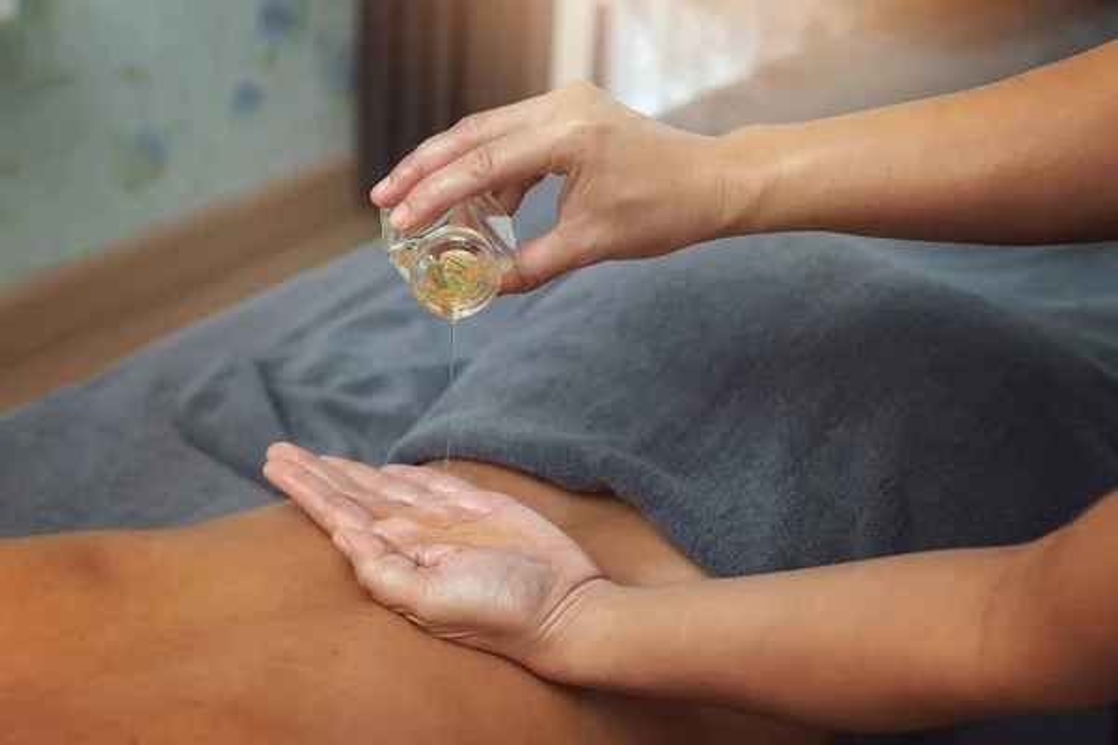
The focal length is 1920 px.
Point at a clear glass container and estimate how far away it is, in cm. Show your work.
Position in the image: (455, 256)
Opposite edges: (401, 272), (515, 239)
Size in the image = √((515 - 401)² + (272 - 239)²) = 119 px
Real size ≈ 6.0 cm
Distance from the camera = focal length · real size / size in the image = 1920 · 6.0 / 119 = 96.8 cm
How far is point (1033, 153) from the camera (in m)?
1.009
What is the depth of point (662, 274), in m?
1.144
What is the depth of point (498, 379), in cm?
111.3
